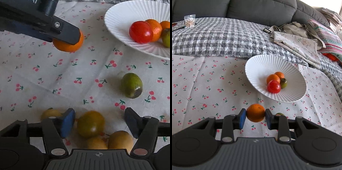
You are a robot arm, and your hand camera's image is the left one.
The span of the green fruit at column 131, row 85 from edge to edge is 2.7 centimeters.
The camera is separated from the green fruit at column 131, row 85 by 16.3 centimeters.
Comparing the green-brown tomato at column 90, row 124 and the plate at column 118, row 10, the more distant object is the plate.
